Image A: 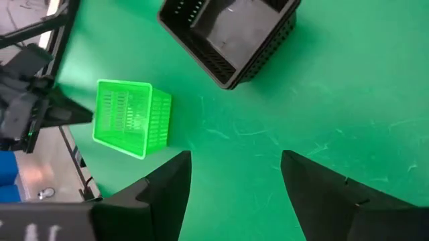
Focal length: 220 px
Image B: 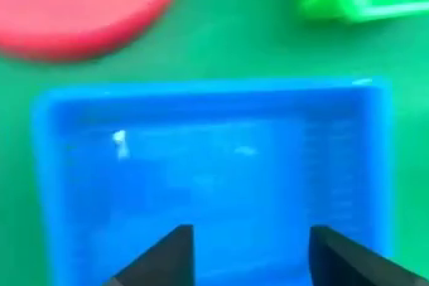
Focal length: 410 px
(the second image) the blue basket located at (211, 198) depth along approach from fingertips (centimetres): 12.5
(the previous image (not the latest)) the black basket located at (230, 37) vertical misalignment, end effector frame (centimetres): up by 6.0
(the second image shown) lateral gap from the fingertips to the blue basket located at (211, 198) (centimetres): left by 1.2
